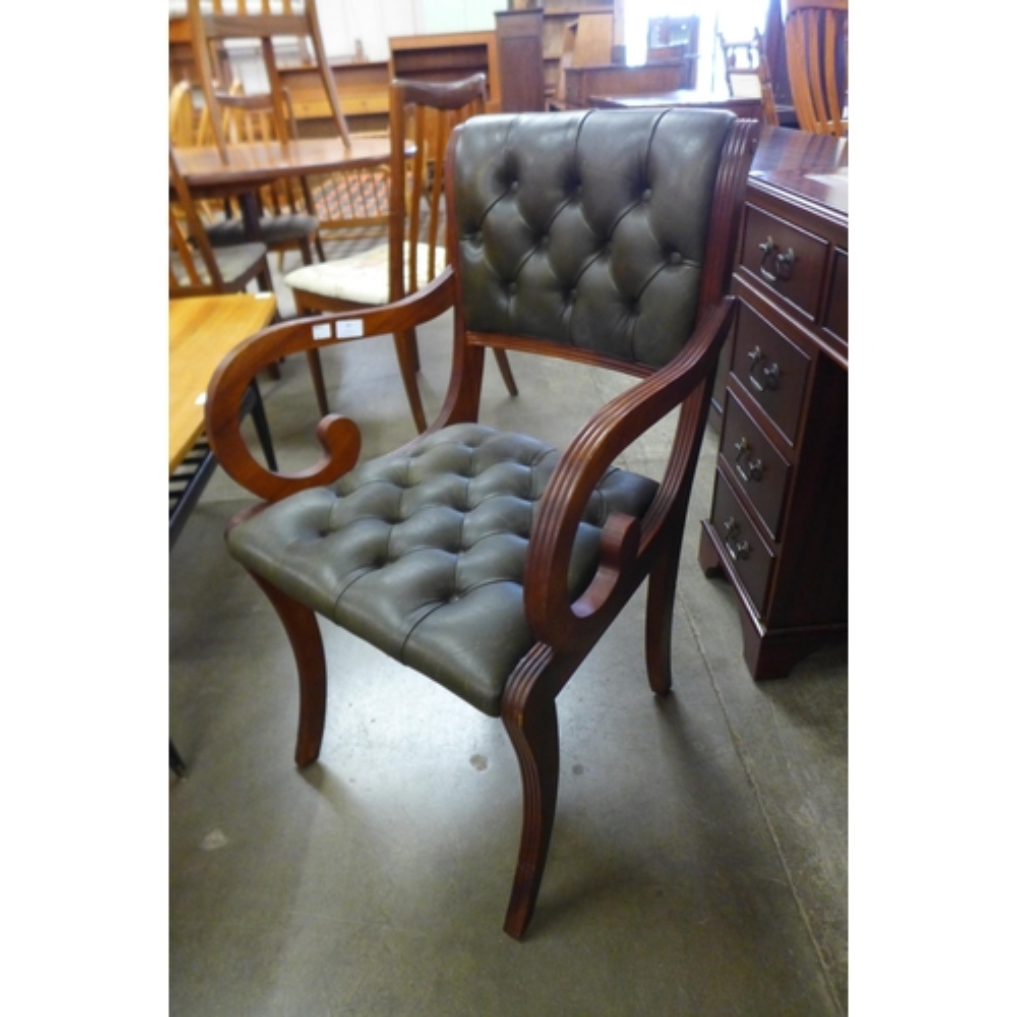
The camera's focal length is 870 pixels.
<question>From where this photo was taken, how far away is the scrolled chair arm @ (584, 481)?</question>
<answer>Around 0.846 m.</answer>
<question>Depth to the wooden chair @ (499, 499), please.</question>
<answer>Depth: 1.085 m.</answer>
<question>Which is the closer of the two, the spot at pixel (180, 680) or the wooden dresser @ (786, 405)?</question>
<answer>The wooden dresser @ (786, 405) is nearer.</answer>
